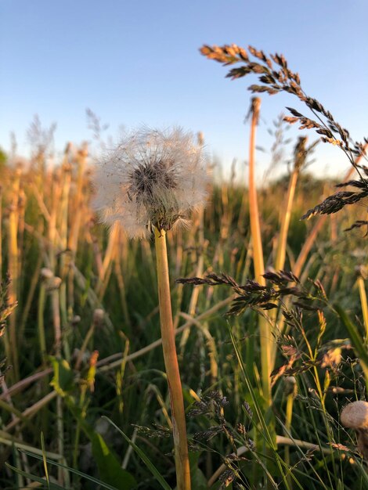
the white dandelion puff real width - 4 centimeters.
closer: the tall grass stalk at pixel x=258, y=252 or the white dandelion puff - The white dandelion puff.
